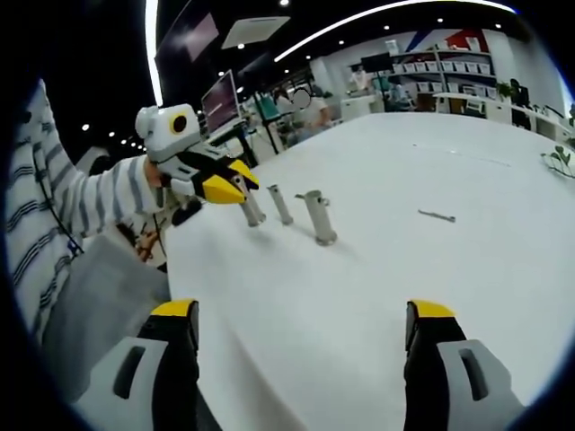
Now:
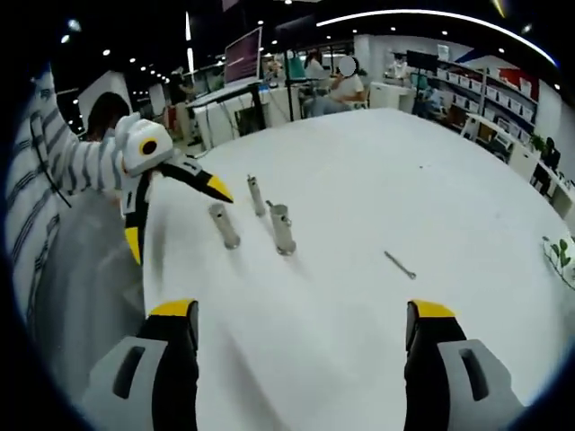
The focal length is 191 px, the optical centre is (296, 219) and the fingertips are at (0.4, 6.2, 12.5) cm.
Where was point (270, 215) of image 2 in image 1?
[302, 211]
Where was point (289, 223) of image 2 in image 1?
[327, 202]
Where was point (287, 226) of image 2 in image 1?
[325, 208]
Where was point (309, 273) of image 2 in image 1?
[358, 253]
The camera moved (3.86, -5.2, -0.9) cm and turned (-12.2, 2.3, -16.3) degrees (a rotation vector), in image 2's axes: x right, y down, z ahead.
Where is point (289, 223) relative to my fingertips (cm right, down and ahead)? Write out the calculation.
Same point in image 1: (327, 202)
Lens distortion: small
Without the rotation = (327, 202) rotated by (12.2, -2.3, 16.3) degrees = (330, 169)
Shift in y = 169 - 223 = -54 px
Pixels from centre = 169 - 219 = -50 px
Depth = (focal length · move down - pixels from centre · move ahead) / shift = (191 · (-5.2) - (-50) · (-0.9)) / (-54) = (-993.2 - 45) / (-54) = -1038.2 / (-54) = 19.2 cm
Right of the camera = (x - centre x) · depth / focal length = (289 - 296) · 19.2 / 191 = -0.7 cm
Down from the camera = (y - centre y) · depth / focal length = (223 - 219) · 19.2 / 191 = 0.4 cm
Offset = (right, down, depth) - fingertips = (-0.7, 0.4, 19.2) - (0.4, 6.2, 12.5) = (-1.1, -5.8, 6.7) cm
If I closed now, would that point be between the fingertips? no
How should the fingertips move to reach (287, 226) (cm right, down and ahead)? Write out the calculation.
Same point in image 1: (325, 208)
Lens distortion: small
Without the rotation = (325, 208) rotated by (12.2, -2.3, 16.3) degrees = (326, 175)
Shift in y = 175 - 226 = -51 px
Pixels from centre = 175 - 219 = -44 px
Depth = (focal length · move down - pixels from centre · move ahead) / shift = (191 · (-5.2) - (-44) · (-0.9)) / (-51) = (-993.2 - 39.6) / (-51) = -1032.8 / (-51) = 20.3 cm
Right of the camera = (x - centre x) · depth / focal length = (287 - 296) · 20.3 / 191 = -1.0 cm
Down from the camera = (y - centre y) · depth / focal length = (226 - 219) · 20.3 / 191 = 0.7 cm
Offset = (right, down, depth) - fingertips = (-1.0, 0.7, 20.3) - (0.4, 6.2, 12.5) = (-1.4, -5.5, 7.8) cm
If I closed now, would that point be between the fingertips? no
